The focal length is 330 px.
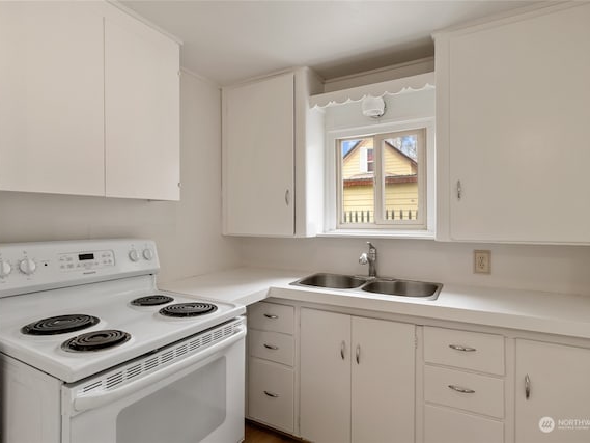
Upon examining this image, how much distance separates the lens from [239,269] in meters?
2.56

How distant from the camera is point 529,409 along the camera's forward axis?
137cm

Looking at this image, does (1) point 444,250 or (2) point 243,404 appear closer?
(2) point 243,404

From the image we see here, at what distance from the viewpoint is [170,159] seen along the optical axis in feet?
5.72

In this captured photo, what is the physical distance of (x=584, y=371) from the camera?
131cm

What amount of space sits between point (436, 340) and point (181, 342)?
1104mm

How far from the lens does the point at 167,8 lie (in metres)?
1.51

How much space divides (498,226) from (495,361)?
0.63 metres

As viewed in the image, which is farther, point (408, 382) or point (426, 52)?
point (426, 52)

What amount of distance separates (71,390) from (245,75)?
2034 mm

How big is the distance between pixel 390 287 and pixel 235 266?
3.93 feet

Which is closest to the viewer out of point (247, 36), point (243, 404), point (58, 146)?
point (58, 146)

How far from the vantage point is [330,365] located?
1754 millimetres

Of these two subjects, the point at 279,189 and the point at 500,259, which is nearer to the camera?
the point at 500,259

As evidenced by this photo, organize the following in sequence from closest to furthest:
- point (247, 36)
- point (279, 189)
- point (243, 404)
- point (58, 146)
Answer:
point (58, 146), point (243, 404), point (247, 36), point (279, 189)

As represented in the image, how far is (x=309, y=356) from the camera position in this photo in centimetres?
181

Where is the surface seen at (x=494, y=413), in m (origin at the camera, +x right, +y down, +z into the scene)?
(0.83, 0.80, 1.42)

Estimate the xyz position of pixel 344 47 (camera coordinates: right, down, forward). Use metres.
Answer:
(0.28, -1.00, 1.91)

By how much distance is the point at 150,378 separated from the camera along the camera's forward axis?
1.00m

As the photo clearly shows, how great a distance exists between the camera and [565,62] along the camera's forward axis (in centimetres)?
153

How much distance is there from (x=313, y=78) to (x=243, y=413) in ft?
6.56

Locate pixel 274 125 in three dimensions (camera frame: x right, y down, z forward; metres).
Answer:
(-0.14, -0.65, 2.22)

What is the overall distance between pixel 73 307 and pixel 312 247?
1.51m
